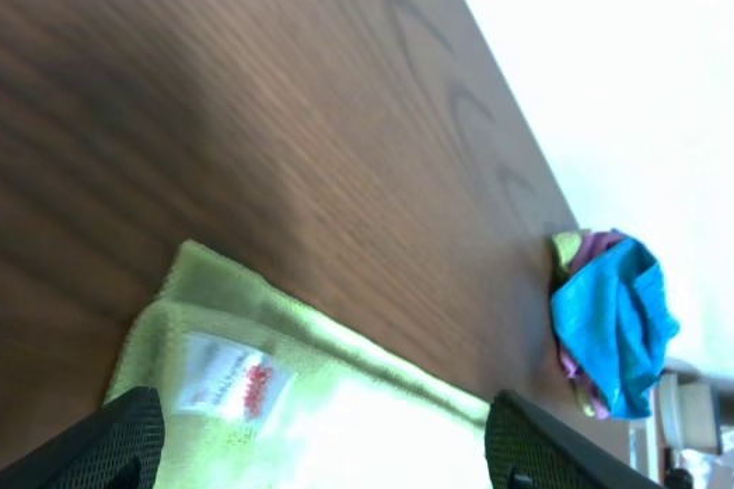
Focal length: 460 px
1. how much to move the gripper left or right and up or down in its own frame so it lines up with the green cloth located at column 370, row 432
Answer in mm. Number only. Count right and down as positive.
[25, 104]
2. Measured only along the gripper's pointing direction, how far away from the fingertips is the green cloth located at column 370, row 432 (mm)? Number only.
88
